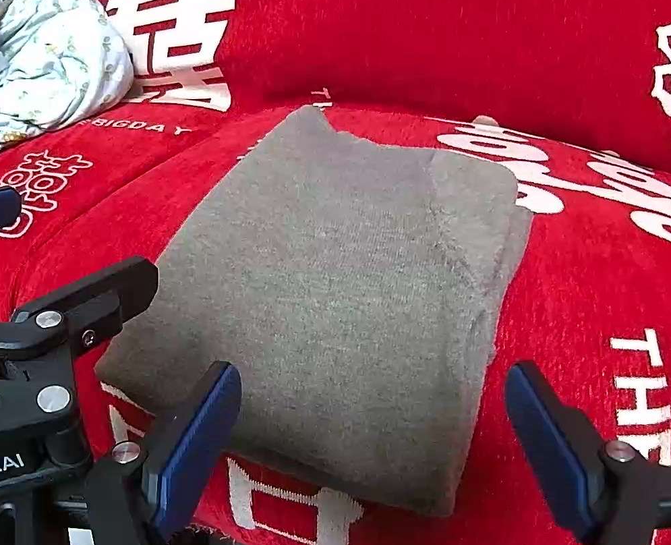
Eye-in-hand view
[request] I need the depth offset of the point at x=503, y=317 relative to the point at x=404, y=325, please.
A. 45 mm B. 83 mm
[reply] A
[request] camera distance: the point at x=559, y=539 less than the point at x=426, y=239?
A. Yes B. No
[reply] A
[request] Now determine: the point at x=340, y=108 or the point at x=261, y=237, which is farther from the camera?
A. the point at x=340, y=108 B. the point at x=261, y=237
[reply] A
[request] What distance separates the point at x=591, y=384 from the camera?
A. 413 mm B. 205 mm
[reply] B
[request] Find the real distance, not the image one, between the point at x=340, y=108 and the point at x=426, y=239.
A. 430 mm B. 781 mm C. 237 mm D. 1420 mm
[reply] A
